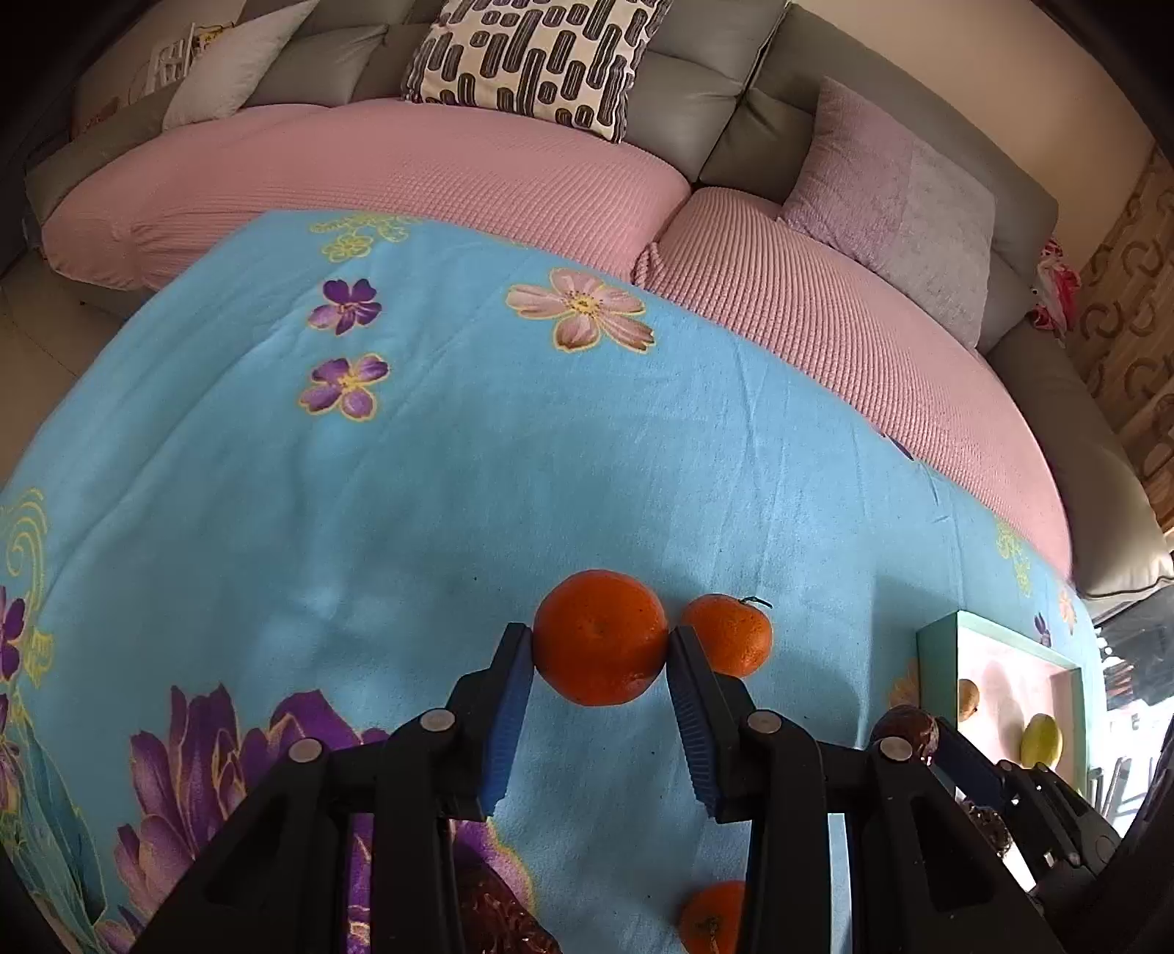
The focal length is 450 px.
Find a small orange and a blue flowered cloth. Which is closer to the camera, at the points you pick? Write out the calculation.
Small orange: at (601, 627), depth ≈ 10.8 cm
Blue flowered cloth: at (344, 452), depth ≈ 16.1 cm
Comparison: 10.8 < 16.1
Closer to the camera: small orange
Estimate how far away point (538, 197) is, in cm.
33.6
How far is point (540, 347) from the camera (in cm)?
21.6
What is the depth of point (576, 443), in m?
0.196
